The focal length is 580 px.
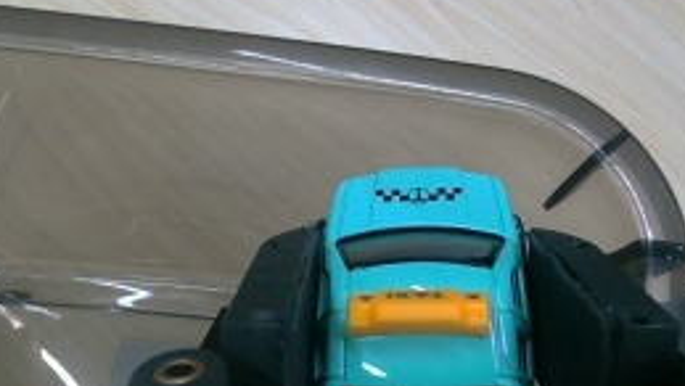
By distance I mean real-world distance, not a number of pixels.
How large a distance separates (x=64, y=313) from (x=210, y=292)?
5.5 centimetres

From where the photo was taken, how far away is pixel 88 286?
22.5 centimetres

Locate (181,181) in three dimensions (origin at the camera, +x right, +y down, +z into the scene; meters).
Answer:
(-0.067, -0.005, 0.244)

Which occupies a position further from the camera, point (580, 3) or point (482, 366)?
point (580, 3)

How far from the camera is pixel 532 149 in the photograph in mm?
109

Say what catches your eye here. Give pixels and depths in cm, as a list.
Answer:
- teal toy taxi [421,355]: 8.0 cm

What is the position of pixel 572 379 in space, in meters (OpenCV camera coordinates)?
(0.032, 0.026, 0.076)

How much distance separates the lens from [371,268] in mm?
89

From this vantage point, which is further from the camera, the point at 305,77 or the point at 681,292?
the point at 305,77

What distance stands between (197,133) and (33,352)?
0.107 metres

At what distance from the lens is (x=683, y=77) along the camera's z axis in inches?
10.87

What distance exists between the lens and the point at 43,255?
0.755 feet

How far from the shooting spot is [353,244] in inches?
3.67

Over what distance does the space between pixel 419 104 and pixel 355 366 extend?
0.056 m

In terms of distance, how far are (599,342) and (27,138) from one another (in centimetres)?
24.7

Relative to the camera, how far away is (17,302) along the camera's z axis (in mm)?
222

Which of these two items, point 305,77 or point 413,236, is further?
point 305,77

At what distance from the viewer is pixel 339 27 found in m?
0.279
